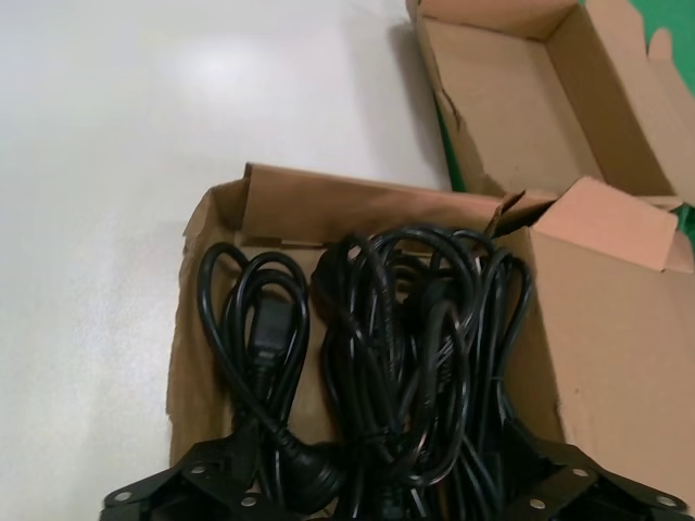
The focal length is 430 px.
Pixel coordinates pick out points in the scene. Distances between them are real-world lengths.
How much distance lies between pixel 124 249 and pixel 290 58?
21.2 cm

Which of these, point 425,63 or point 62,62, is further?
point 425,63

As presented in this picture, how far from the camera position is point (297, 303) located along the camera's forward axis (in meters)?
0.251

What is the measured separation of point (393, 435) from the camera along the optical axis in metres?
0.207

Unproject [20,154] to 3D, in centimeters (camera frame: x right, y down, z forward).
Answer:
(-20.6, -6.8, 26.3)

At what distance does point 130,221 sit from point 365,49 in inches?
10.19

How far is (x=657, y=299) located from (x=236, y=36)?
42.2 centimetres

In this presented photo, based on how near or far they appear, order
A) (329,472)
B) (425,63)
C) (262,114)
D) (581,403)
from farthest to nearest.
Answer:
(425,63) → (262,114) → (581,403) → (329,472)

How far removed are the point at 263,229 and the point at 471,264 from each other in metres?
0.131

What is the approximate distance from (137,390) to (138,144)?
0.537 ft

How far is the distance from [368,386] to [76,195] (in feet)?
0.703

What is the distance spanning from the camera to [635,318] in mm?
341

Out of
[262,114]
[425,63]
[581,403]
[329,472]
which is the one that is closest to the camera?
[329,472]

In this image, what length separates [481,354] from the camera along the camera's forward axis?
263mm

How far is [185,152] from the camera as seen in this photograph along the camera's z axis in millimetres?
297

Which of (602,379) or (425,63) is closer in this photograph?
(602,379)

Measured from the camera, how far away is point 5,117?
27.0 centimetres

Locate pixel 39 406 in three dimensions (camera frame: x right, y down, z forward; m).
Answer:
(-0.160, 0.074, 0.217)

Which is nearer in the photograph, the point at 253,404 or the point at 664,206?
the point at 253,404

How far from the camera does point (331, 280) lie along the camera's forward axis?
0.843ft

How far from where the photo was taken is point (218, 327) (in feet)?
0.776

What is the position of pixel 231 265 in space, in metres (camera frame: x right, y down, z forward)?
(-0.072, 0.001, 0.258)

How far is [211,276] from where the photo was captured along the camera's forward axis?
0.229 meters
